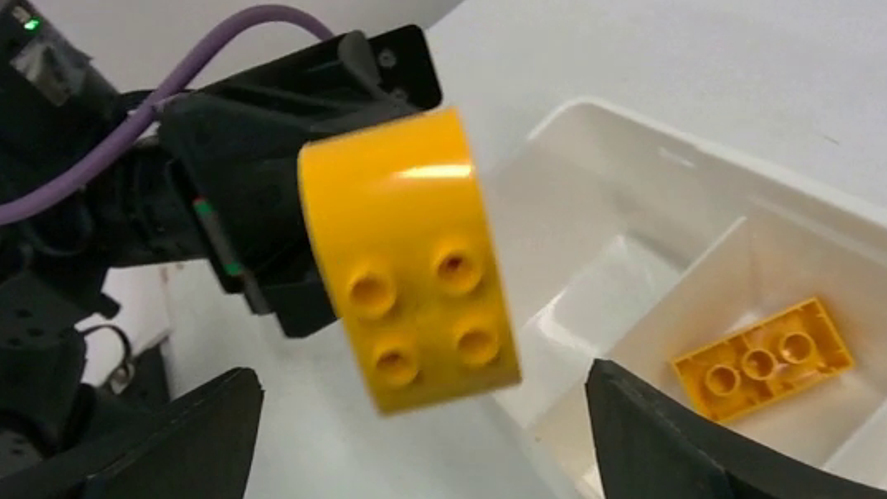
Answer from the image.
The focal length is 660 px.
Q1. Which vertical rule-of-thirds line is the white tray at <689, 146> farther from: right or left?
A1. Left.

Q2. If the rounded yellow brick at <410, 266> and the flat yellow brick at <762, 364> were lined up directly in front of the lens without changing how far each is from it, which would be at least partly hidden, the flat yellow brick at <762, 364> or the rounded yellow brick at <410, 266>?
A2. The flat yellow brick.

Q3. Which direction, right or left, would a camera pan that heads away from the flat yellow brick at <762, 364>?
A3. Left.

Q4. If the photo were cut along a vertical line running between the rounded yellow brick at <410, 266> and the flat yellow brick at <762, 364>, which piece would hold the rounded yellow brick at <410, 266>, the left or right one?
A4. Left.

Q5. If the white tray at <689, 146> were knocked straight sideways toward the farther of the photo's left and right edges, which edge would it head for, left or right?
A5. Left.

Q6. A laser rangefinder at the camera fires one pulse that strikes both the rounded yellow brick at <410, 266> and the flat yellow brick at <762, 364>. Does the reflection off the rounded yellow brick at <410, 266> come back earlier?
A6. Yes.

